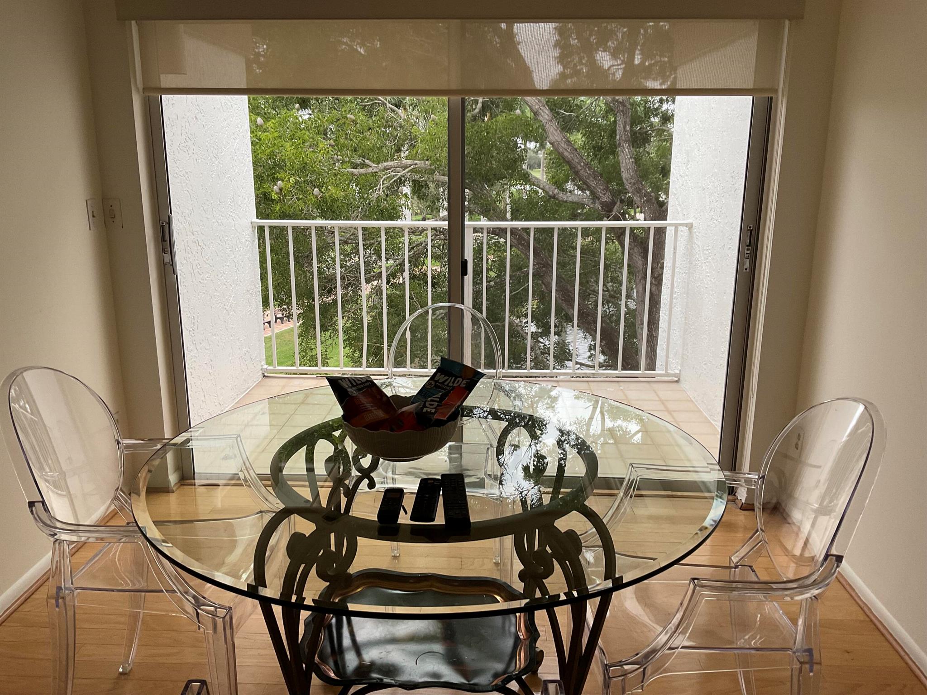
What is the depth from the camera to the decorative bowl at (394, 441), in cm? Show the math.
Edge pixels: (344, 422), (436, 451)
True size across the view ~ 22.9 cm
Size in pixels = sqrt((436 - 344)**2 + (451 - 422)**2) = 96 px
Focal length ~ 780 px
Depth = focal length * true size / size in pixels = 780 * 22.9 / 96 = 186.1 cm
